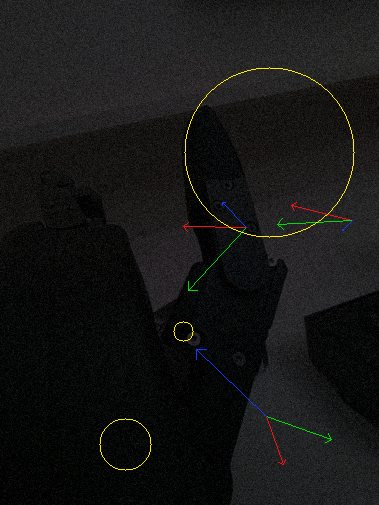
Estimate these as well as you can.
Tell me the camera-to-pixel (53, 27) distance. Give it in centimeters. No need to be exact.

~27 cm

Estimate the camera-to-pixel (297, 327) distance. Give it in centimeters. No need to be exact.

~17 cm

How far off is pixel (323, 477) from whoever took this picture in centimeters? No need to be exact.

~10 cm

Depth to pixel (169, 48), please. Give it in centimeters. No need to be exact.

~32 cm

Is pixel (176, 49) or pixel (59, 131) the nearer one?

pixel (59, 131)

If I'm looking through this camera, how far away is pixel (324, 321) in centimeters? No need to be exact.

~13 cm

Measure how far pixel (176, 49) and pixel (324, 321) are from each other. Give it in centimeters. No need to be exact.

~31 cm

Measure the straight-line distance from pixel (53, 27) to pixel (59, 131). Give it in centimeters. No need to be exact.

~11 cm

